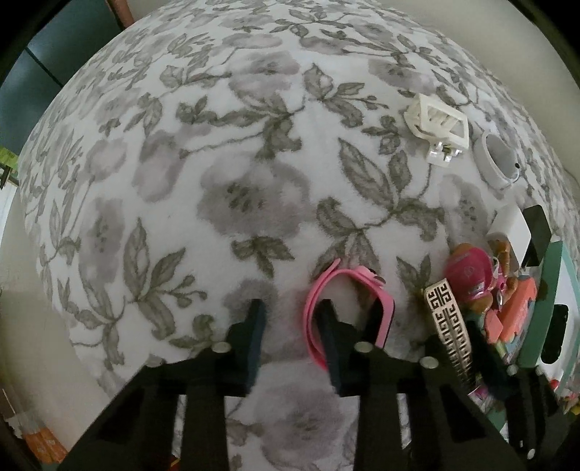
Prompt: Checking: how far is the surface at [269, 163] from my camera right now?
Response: Approx. 0.137 m.

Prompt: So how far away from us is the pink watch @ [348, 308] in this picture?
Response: Approx. 0.125 m.

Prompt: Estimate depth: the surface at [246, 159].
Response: Approx. 0.137 m.

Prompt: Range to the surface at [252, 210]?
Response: Approx. 0.132 m.

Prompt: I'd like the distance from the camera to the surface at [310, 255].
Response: Approx. 0.129 m.

